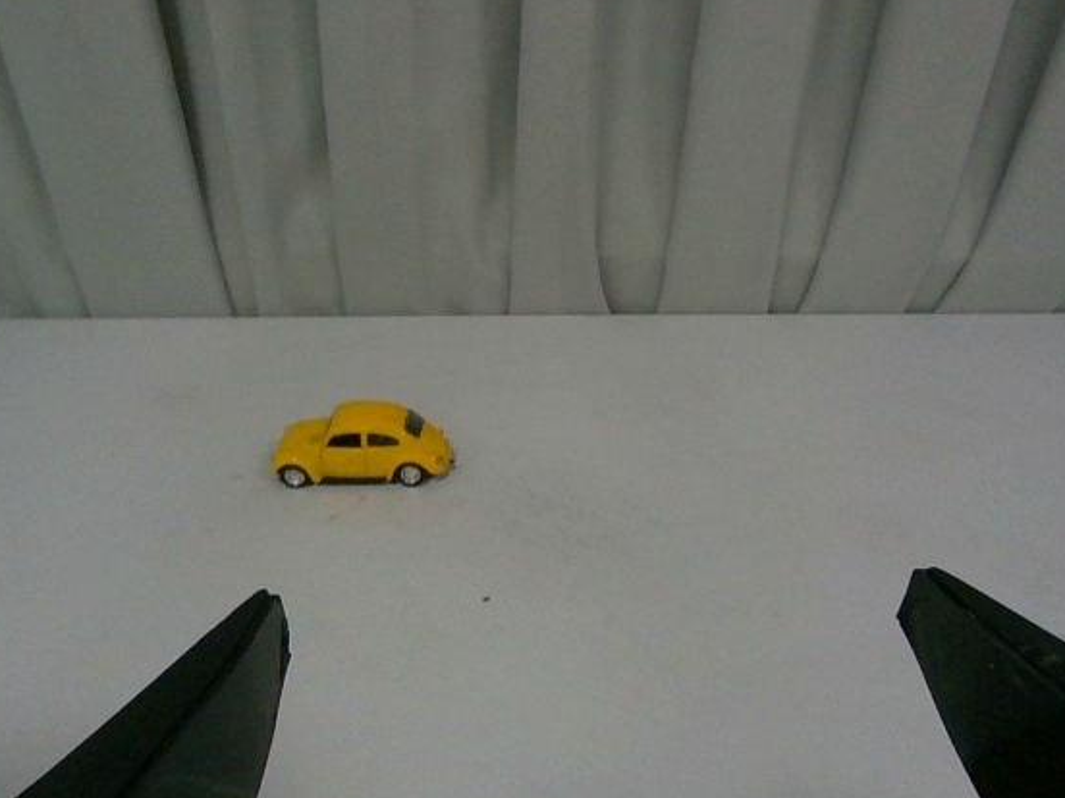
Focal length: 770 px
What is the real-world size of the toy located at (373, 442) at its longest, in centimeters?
about 10.9 cm
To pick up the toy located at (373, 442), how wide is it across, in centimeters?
about 5.1 cm
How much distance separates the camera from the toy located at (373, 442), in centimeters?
about 47.8 cm
